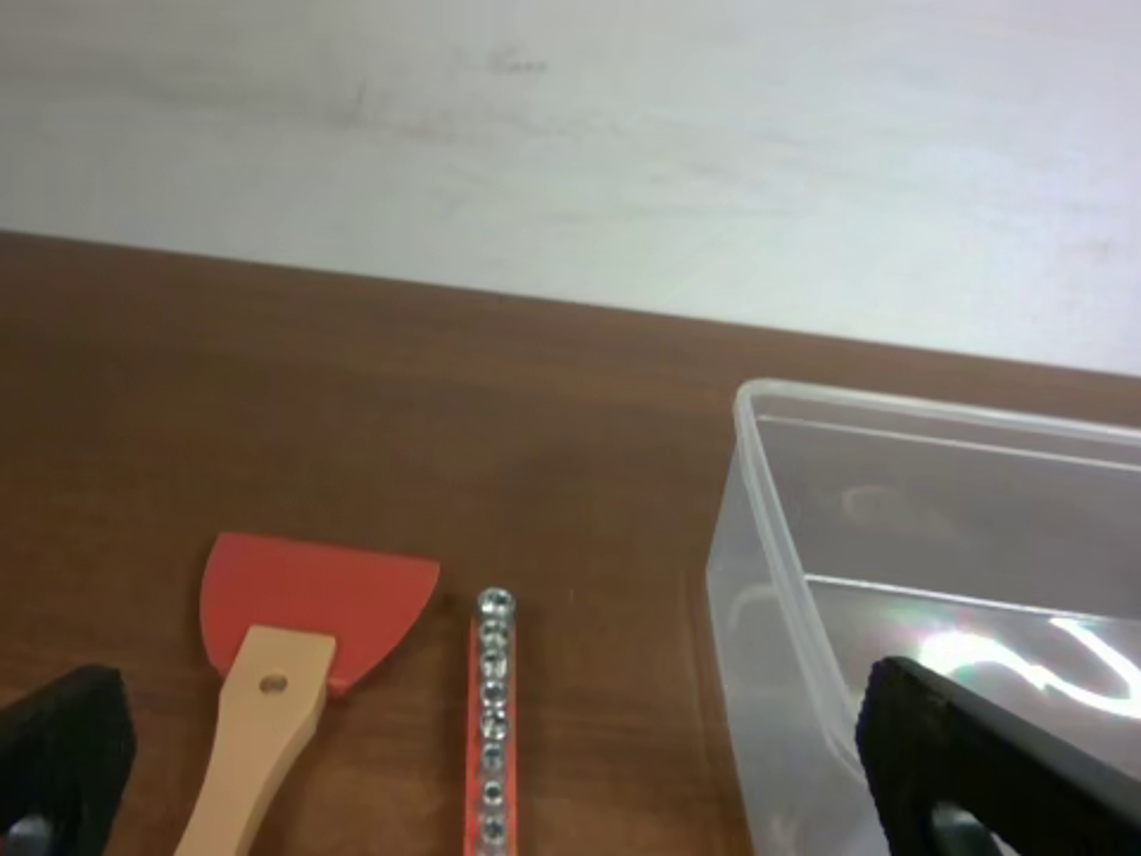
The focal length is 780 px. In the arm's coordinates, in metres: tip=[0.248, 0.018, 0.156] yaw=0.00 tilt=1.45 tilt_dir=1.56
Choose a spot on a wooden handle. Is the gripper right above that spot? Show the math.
Wooden handle: at (274, 685)
Going straight down, the gripper lands: below the picture
Error right in the picture ~ -0.064 m
Error up in the picture ~ 0.120 m
Picture right, in the arm's axes = (cos(yaw), sin(yaw)) = (cos(0.00), sin(0.00)) = (1.000, 0.000)
Picture up, in the arm's axes = (-sin(yaw), cos(yaw)) = (0.000, 1.000)
Move = error right * picture right + error up * picture up = -0.064 * (1.000, 0.000) + 0.120 * (0.000, 1.000) = (-0.064, 0.120) m
Target = tip + move = (0.248, 0.018) + (-0.064, 0.120) = (0.184, 0.138) m
Distance to move = sqrt((-0.064)**2 + 0.120**2) = 0.136 m
Lined up (within 0.02 m)? 0.136 >= 0.02, so no
